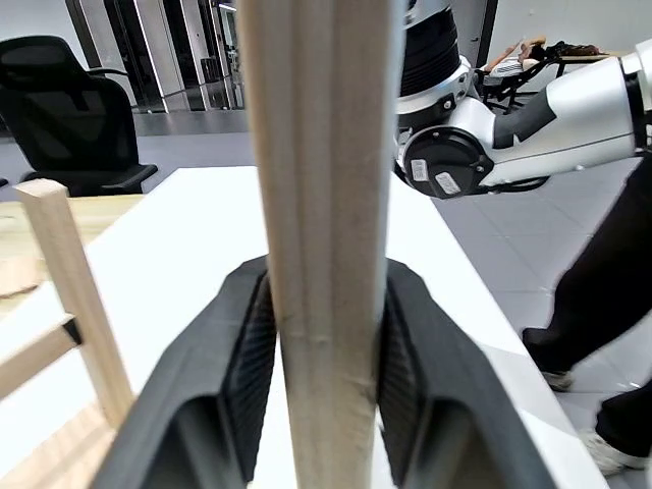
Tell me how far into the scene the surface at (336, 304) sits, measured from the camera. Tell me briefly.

Approximately 6.6 cm.

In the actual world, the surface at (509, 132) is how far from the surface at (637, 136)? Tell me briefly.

Estimated: 8.6 cm.

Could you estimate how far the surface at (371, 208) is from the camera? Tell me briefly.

Around 5.9 cm.

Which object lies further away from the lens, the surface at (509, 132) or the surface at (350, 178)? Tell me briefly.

Probably the surface at (509, 132).

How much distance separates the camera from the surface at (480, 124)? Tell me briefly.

The surface at (480, 124) sits about 26.2 cm away.

